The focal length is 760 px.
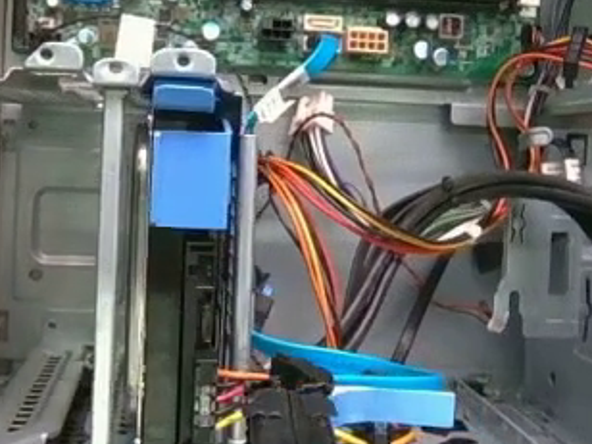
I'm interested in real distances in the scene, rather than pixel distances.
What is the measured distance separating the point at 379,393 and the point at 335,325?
0.117m

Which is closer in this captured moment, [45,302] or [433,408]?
[433,408]

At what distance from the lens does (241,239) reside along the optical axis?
0.216 metres

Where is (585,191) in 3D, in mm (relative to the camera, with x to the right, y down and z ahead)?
(106, -12, 289)

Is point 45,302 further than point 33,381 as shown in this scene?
Yes

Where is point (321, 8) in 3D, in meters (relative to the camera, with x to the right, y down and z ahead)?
(0.012, -0.098, 0.344)

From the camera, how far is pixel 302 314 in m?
0.370

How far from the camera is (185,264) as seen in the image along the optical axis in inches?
8.28

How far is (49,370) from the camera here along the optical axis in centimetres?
31.4

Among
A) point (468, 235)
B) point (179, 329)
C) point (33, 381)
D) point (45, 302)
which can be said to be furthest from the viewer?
point (45, 302)

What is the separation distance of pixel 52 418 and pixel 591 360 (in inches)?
8.36

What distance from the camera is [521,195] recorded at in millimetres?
306

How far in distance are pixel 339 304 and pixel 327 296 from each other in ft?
0.163

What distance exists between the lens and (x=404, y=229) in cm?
31.0

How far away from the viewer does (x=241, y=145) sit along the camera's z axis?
8.44 inches

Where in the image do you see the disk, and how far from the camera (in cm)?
[187, 306], 21.2 cm

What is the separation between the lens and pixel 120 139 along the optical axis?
20.2 centimetres

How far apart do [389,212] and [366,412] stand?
0.511 ft

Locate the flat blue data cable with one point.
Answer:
[379, 377]
